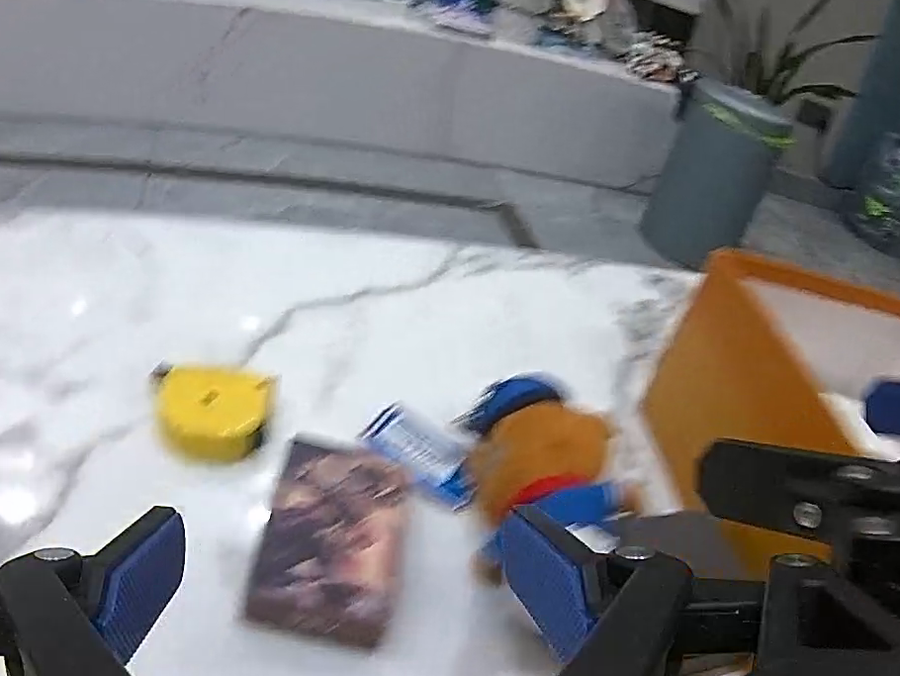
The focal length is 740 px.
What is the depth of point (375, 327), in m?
0.438
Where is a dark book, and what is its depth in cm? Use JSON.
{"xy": [334, 544], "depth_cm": 27.9}
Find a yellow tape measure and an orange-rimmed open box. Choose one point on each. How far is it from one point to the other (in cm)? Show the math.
Yellow tape measure: pixel (216, 411), depth ≈ 33.0 cm
Orange-rimmed open box: pixel (720, 396), depth ≈ 33.6 cm
Gap across the image ≈ 24.7 cm
Depth gap = 33.6 - 33.0 = 0.6 cm
Straight-line distance = √(gap across the image² + depth gap²) = √(24.7² + 0.6²) = 24.7 cm
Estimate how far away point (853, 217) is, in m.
2.050
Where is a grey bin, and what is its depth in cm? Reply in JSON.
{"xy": [715, 168], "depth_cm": 137.6}
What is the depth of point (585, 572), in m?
0.102
